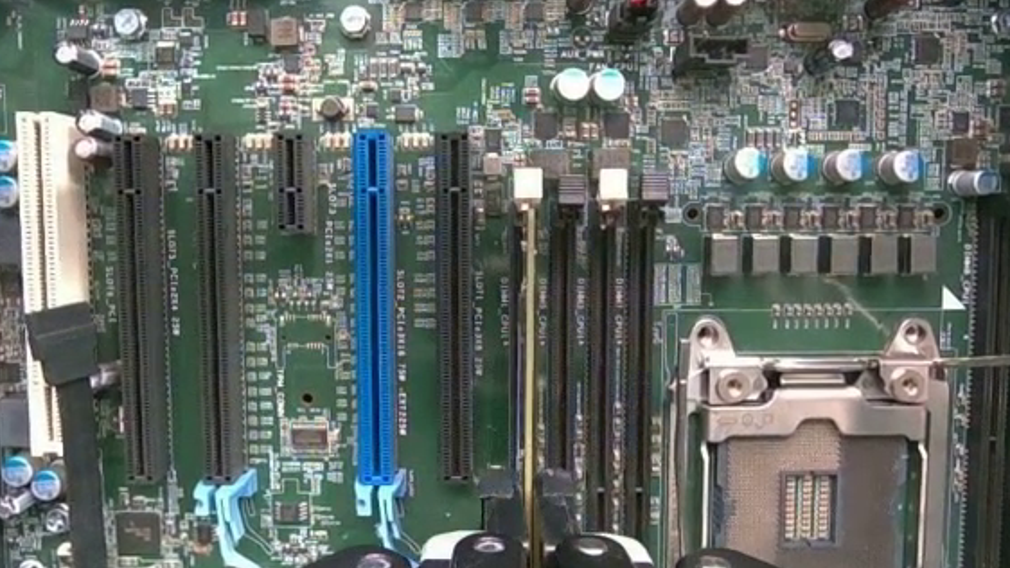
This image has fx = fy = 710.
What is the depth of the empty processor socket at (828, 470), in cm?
19.6
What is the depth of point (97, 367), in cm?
18.0
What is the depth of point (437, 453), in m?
0.194
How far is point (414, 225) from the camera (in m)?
0.190
